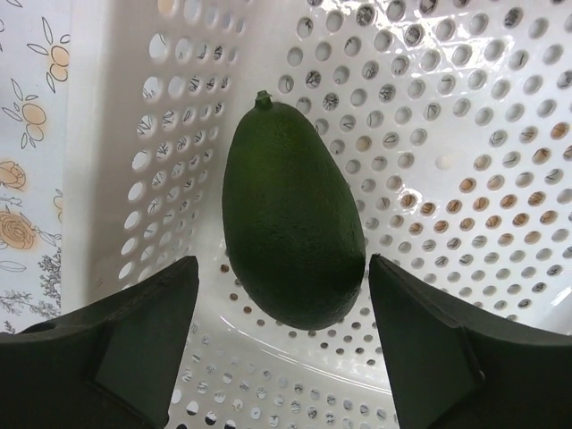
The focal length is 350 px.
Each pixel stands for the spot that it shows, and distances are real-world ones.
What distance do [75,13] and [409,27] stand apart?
11.9 centimetres

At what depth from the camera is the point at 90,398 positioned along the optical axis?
0.225 feet

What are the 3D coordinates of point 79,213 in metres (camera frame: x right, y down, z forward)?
(-0.059, -0.002, 0.099)

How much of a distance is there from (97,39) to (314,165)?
0.076 m

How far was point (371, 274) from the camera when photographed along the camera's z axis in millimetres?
145

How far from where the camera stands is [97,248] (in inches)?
4.32

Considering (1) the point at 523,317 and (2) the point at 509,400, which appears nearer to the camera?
(2) the point at 509,400

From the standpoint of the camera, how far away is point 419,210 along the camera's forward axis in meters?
0.173

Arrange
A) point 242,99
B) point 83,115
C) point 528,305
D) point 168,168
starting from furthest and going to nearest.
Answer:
point 528,305 > point 242,99 > point 168,168 > point 83,115

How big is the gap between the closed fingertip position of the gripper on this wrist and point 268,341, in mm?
97

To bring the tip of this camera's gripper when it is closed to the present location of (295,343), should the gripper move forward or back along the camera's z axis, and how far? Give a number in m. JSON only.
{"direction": "forward", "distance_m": 0.074}

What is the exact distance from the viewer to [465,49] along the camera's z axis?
14.0 cm

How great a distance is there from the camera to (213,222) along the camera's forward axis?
18.8 cm

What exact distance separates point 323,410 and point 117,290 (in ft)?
0.488

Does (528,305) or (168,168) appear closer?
(168,168)

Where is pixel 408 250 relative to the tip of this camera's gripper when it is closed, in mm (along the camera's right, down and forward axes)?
(66, -2, 35)

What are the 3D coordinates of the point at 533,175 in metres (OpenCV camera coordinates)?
(0.113, -0.020, 0.159)

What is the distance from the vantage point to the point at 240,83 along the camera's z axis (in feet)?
0.499

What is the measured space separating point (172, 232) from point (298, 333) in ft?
0.350

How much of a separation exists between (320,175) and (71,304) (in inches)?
3.77

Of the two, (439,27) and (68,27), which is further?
(68,27)

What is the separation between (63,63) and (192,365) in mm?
171

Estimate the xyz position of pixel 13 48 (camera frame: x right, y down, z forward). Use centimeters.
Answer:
(-13.2, -8.2, 16.9)

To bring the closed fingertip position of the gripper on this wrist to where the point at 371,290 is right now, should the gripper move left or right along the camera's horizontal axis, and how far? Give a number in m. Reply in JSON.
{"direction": "right", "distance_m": 0.037}

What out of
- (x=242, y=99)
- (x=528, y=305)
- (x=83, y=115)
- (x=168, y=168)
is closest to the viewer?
(x=83, y=115)

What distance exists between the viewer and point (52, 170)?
0.196 m

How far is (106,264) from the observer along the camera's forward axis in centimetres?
11.9
